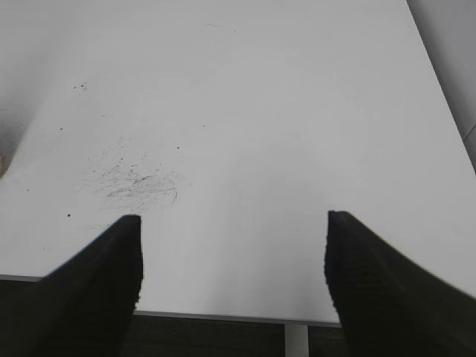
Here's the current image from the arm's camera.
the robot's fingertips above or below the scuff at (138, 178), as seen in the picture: Below.
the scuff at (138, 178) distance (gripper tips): 12 inches.
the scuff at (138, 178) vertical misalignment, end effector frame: 4 inches down.
